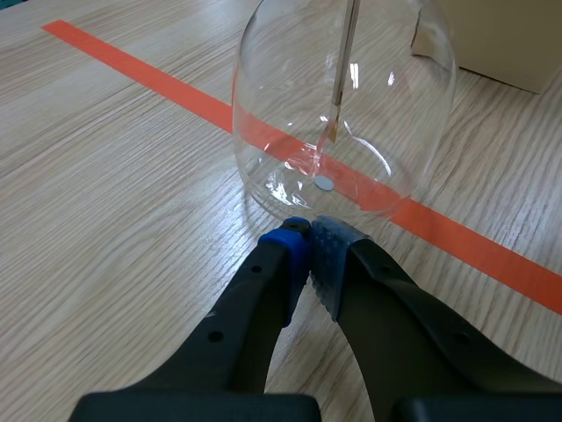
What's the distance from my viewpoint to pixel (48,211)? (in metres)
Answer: 0.177 m or so.
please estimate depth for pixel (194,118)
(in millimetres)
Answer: Estimated at 221 mm.
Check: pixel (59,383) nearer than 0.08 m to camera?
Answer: no
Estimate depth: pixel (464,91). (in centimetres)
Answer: Close to 24.2 cm.
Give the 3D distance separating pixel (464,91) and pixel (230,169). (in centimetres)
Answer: Best guess: 17.6 cm.
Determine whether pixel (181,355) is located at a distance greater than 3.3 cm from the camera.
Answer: yes
